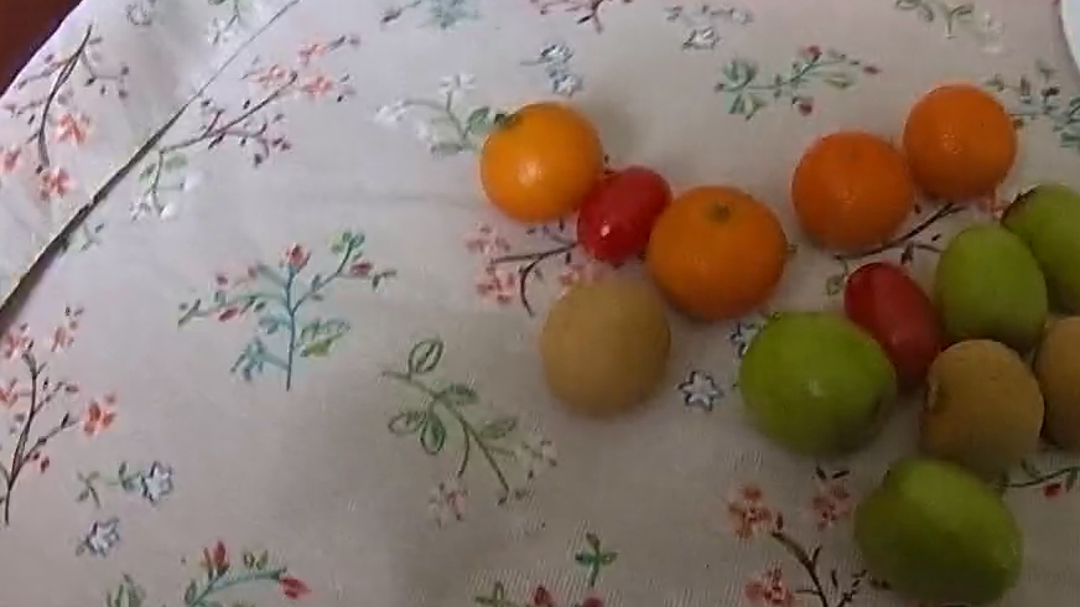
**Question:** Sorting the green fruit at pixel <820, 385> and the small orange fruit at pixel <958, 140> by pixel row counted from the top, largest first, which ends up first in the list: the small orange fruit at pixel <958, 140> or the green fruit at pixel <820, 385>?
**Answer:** The green fruit.

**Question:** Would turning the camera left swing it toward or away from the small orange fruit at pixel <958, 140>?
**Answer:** Away from.

